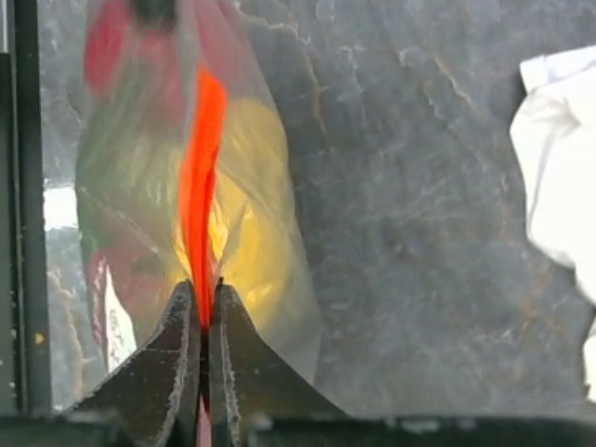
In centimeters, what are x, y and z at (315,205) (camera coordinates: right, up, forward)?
(1.0, 1.1, 41.1)

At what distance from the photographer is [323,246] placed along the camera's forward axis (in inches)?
16.06

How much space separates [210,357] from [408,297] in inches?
12.60

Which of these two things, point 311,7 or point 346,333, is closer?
point 346,333

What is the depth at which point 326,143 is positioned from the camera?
0.42 metres

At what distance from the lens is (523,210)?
434 mm

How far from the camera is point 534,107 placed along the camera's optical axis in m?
0.42

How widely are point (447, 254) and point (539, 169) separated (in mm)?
81

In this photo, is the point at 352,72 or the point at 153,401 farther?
the point at 352,72

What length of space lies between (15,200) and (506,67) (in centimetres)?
33.6

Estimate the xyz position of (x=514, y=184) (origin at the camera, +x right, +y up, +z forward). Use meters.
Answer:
(0.140, 0.026, 0.436)

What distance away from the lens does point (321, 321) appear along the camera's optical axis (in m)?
0.40

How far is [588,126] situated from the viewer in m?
0.40

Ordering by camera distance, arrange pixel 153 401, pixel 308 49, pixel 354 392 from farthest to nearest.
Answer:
pixel 308 49, pixel 354 392, pixel 153 401

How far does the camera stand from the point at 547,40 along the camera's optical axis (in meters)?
0.46

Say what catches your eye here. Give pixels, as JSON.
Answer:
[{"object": "thin orange-red zipper strip", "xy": [205, 148]}]

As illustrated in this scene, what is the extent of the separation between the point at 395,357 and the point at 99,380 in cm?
18.0

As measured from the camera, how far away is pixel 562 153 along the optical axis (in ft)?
1.39
